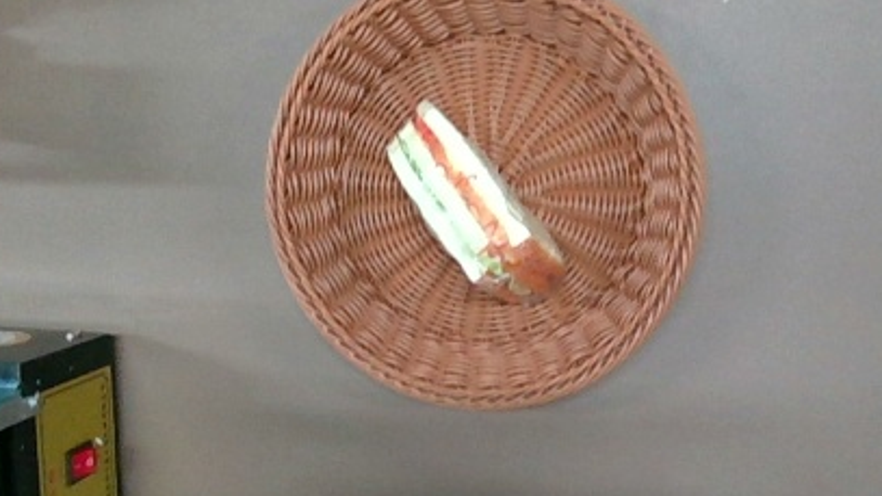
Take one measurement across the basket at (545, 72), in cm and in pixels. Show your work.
Physical size ≈ 28.9 cm
Opposite edges: (267, 185), (703, 185)
Size in pixels = 703 − 267 = 436 px
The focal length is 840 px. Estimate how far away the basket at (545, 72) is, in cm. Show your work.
Distance = focal length × physical size ÷ size in pixels = 840 × 28.9 ÷ 436 = 55.7 cm
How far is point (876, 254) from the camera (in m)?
0.61
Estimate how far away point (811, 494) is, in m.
0.65
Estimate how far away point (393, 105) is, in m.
0.59
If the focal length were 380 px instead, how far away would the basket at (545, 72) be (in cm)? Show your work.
Distance = focal length × physical size ÷ size in pixels = 380 × 28.9 ÷ 436 = 25.2 cm
